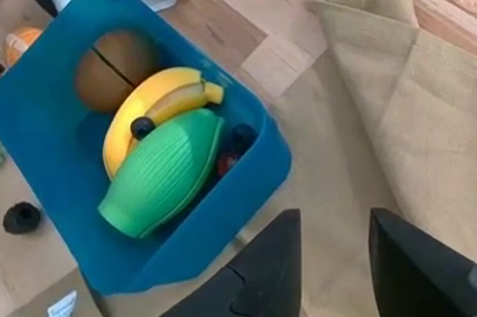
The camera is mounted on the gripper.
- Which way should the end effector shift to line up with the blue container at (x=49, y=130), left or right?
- Left
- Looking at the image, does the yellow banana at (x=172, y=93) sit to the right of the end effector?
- No
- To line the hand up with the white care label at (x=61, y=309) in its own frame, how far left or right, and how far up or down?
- Left by 17.1 cm; down by 15.3 cm
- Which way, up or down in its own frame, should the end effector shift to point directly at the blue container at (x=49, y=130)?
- Down
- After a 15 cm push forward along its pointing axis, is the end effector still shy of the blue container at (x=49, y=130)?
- Yes
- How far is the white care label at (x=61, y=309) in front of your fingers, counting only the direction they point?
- 15.1 cm
